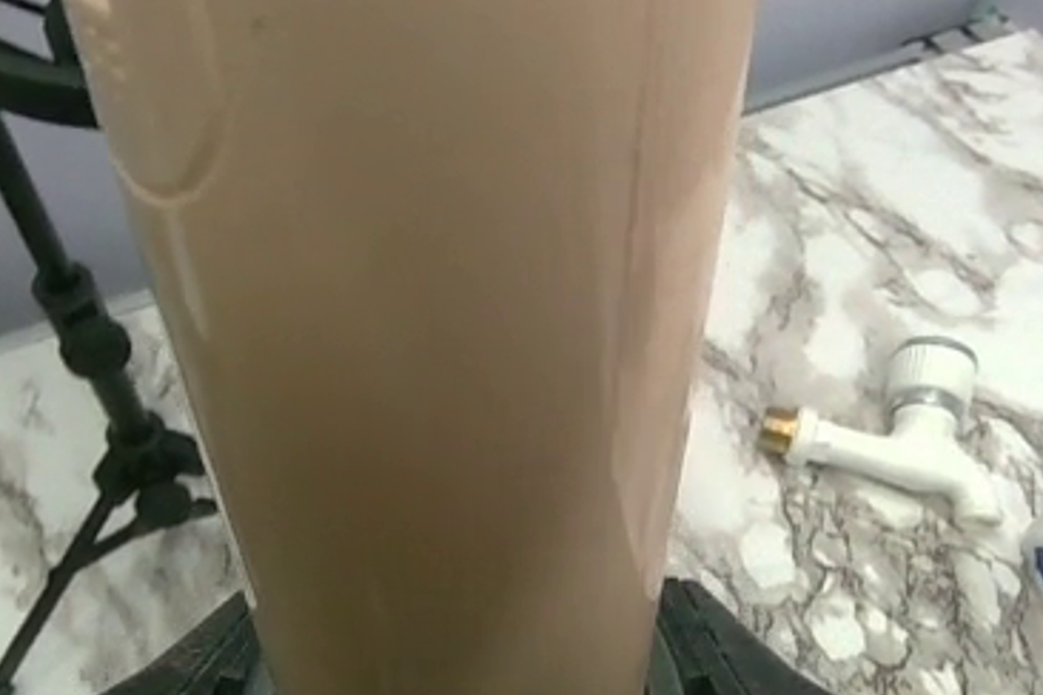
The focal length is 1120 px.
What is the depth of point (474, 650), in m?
0.081
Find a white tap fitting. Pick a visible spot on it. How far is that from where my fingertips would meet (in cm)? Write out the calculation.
Where the fingertips would meet: at (480, 607), depth: about 14.9 cm
White tap fitting: at (921, 460), depth: about 48.9 cm
Forward = object depth - fingertip depth = 48.9 - 14.9 = 34.0 cm
Right of the fingertips: about 17.9 cm
Down from the fingertips: about -1.9 cm
Distance = sqrt(forward^2 + right^2 + down^2) = sqrt(34.0^2 + 17.9^2 + (-1.9)^2) = 38.5 cm
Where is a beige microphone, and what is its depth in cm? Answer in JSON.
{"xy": [414, 24], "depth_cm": 5.2}
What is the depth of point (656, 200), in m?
0.064
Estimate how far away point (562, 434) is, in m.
0.071
